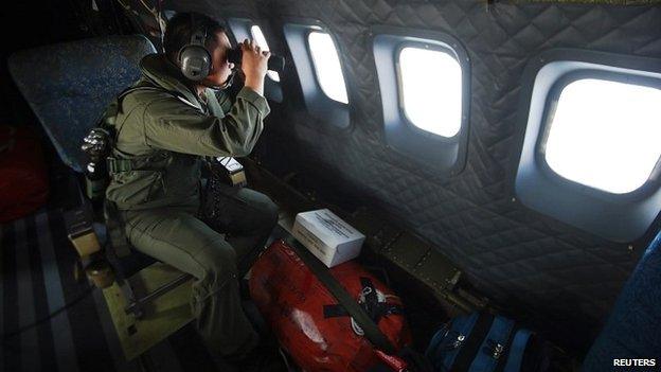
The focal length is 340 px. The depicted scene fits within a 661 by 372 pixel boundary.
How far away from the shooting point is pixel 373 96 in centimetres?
258

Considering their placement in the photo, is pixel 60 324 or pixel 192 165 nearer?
pixel 192 165

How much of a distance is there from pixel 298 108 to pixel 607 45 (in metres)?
2.73

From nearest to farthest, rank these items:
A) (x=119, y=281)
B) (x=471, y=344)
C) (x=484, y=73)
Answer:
1. (x=484, y=73)
2. (x=471, y=344)
3. (x=119, y=281)

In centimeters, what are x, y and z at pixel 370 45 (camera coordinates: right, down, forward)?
(26, -91, 219)

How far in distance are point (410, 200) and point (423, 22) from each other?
1449mm

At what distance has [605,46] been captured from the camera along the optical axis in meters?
1.31

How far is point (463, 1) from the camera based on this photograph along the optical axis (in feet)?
5.24

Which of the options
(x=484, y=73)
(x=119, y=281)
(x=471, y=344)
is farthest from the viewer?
(x=119, y=281)

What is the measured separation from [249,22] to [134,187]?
200 centimetres

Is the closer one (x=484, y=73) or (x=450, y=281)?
(x=484, y=73)

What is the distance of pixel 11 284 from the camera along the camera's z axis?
328 cm

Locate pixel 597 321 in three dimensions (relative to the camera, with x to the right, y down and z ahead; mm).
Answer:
(1640, 831, 2076)

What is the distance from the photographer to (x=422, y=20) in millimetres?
1790

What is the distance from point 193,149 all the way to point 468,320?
6.62 feet

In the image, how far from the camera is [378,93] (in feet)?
8.25

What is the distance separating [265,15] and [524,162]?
224 centimetres

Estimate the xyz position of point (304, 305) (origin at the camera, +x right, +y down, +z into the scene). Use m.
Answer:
(-0.18, 0.83, 2.34)

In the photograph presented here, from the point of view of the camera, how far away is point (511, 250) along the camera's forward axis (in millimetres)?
2275

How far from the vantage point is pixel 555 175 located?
6.51 feet

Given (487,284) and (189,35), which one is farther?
(487,284)

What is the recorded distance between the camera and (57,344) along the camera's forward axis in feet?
8.86

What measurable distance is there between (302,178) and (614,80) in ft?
10.5
